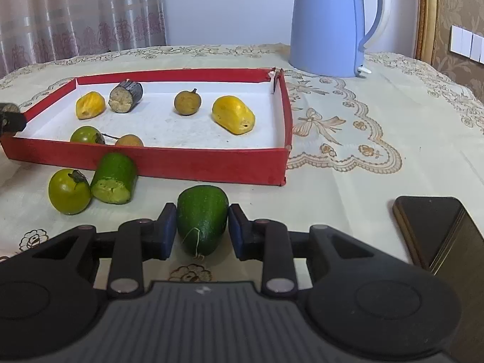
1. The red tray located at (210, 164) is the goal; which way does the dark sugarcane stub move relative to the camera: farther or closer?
Closer.
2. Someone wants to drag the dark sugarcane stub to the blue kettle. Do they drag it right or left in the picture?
Right.
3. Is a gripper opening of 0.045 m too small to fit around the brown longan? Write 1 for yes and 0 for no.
0
